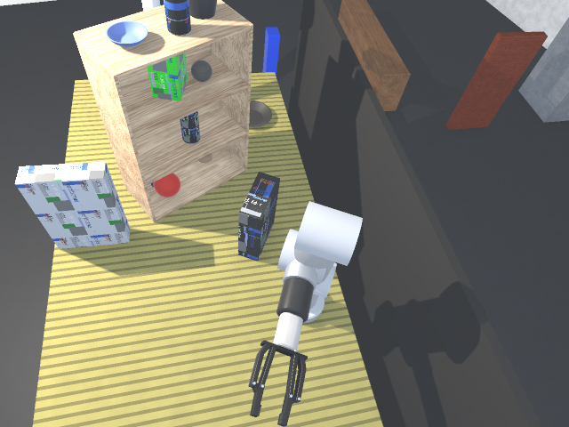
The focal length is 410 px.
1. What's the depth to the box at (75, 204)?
1032 millimetres
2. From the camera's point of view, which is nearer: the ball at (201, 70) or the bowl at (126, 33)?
The bowl
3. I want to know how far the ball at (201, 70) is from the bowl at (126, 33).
212 millimetres
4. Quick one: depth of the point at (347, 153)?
1274 millimetres
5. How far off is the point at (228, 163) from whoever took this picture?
1424 millimetres
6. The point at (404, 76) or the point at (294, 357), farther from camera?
The point at (404, 76)
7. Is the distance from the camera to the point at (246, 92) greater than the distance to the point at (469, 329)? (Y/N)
Y
